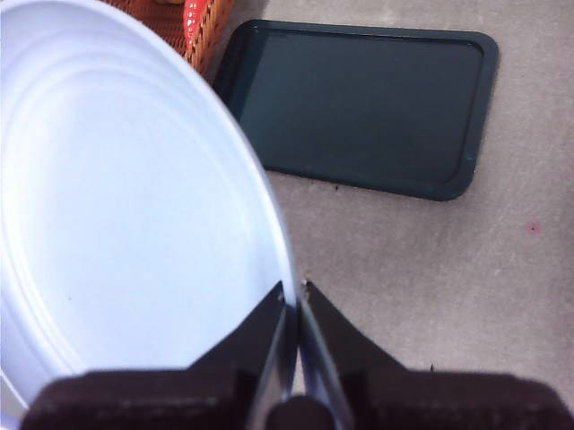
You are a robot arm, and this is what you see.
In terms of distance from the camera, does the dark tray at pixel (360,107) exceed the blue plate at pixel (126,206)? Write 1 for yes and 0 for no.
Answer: 1
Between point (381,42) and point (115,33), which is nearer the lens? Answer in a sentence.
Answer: Point (115,33) is the nearer one.
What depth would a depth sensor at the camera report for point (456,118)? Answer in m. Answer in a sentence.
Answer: It's 0.354m away.
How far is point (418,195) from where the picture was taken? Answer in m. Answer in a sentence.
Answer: It's 0.344m away.
